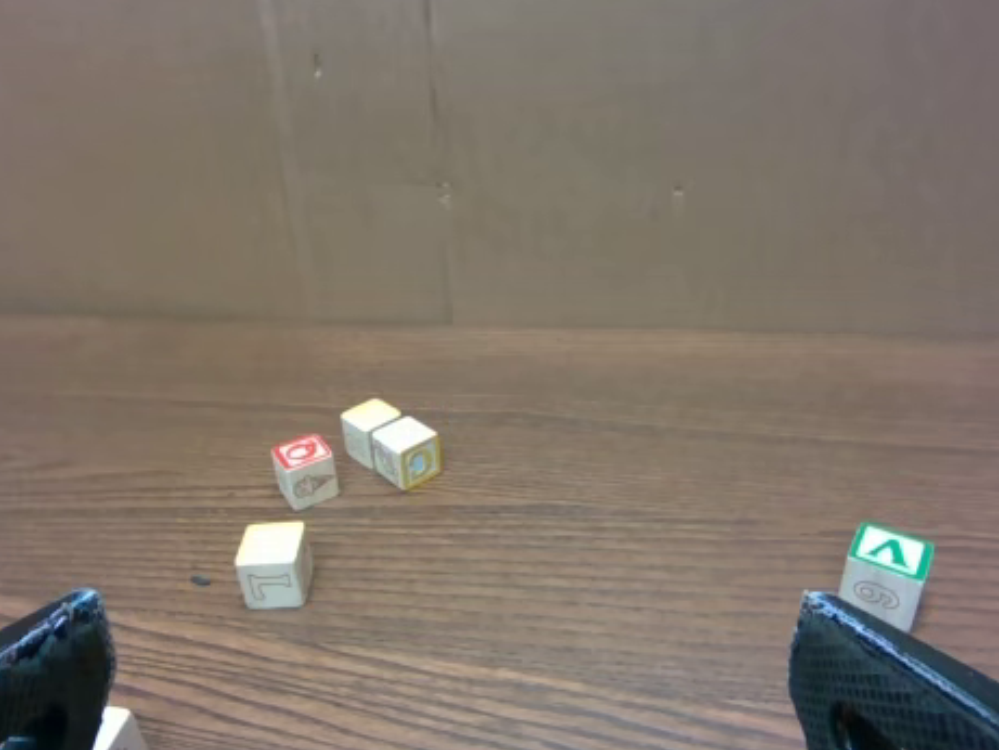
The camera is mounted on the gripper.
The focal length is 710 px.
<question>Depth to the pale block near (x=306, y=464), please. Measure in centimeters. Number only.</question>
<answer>41.5</answer>
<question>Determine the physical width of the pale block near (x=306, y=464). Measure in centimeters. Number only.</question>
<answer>3.5</answer>
